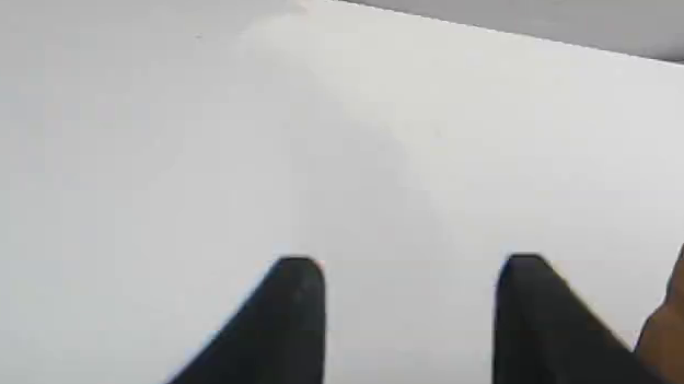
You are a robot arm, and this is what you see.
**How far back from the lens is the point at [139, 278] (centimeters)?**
~42 cm

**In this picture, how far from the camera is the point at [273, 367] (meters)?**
~0.09 m

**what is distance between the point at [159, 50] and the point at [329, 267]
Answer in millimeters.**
~203 mm

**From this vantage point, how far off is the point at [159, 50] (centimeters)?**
~58 cm

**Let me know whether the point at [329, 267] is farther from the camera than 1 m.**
no

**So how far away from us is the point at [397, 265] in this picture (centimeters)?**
~46 cm

